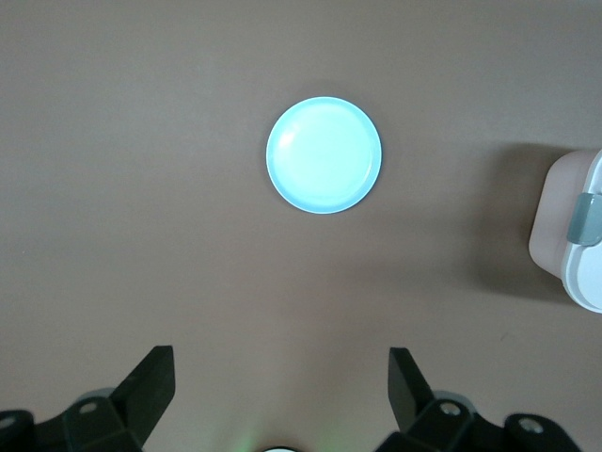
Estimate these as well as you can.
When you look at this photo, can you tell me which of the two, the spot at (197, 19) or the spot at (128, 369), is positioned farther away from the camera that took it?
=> the spot at (128, 369)
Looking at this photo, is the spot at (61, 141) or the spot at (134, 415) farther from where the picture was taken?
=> the spot at (61, 141)
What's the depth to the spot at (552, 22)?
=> 555 millimetres
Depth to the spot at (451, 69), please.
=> 574 millimetres
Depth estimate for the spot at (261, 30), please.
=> 578 millimetres
